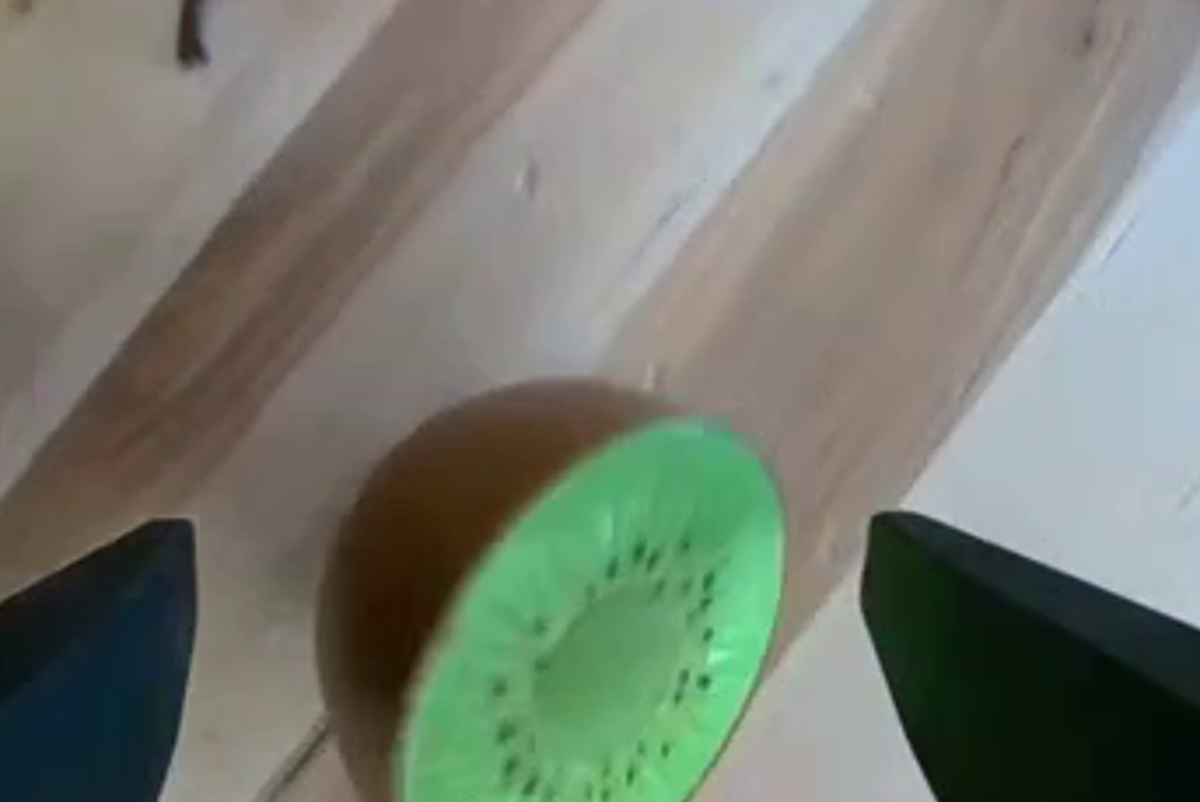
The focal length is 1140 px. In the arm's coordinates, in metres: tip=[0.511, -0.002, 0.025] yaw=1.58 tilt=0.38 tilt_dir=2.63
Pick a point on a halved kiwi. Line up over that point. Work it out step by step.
Halved kiwi: pixel (558, 646)
Going straight down, the gripper lands at: (556, 555)
Offset right in the image ≈ -0.002 m
Offset up in the image ≈ -0.006 m
Image right, in the arm's axes = (cos(yaw), sin(yaw)) = (cos(1.58), sin(1.58)) = (-0.009, 1.000)
Image up, in the arm's axes = (-sin(yaw), cos(yaw)) = (-1.000, -0.009)
Move = offset right × image right + offset up × image up = -0.002 × (-0.009, 1.000) + (-0.006) × (-1.000, -0.009) = (0.006, -0.002) m
Target = tip + move = (0.511, -0.002) + (0.006, -0.002) = (0.517, -0.004) m
Distance to move = √(0.006² + (-0.002)²) = 0.006 m
Lined up before moving (within 0.02 m)? 0.006 < 0.02, so yes
